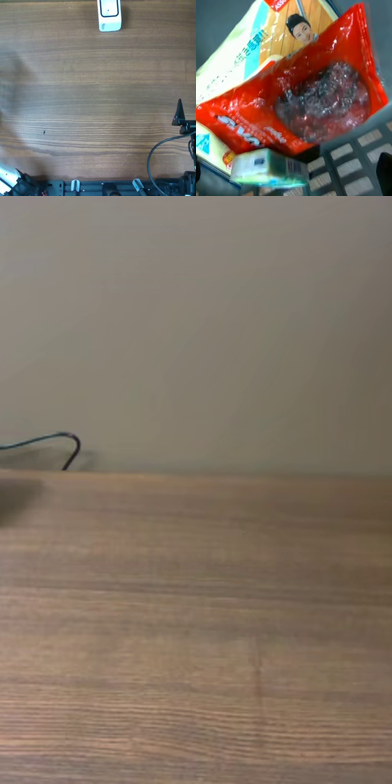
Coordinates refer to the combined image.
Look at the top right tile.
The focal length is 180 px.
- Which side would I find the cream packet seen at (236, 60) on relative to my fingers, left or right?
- Left
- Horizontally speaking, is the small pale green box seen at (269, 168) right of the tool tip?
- No
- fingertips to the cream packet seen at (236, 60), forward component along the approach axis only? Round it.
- 3 inches
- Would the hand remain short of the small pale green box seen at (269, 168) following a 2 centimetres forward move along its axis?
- Yes
